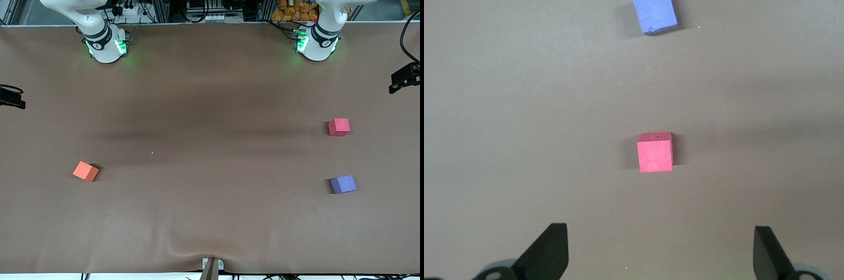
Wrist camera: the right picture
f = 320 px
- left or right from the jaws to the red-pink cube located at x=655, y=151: left
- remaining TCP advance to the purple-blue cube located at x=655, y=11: 38.1 centimeters
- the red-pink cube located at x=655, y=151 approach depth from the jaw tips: 41.2 centimeters
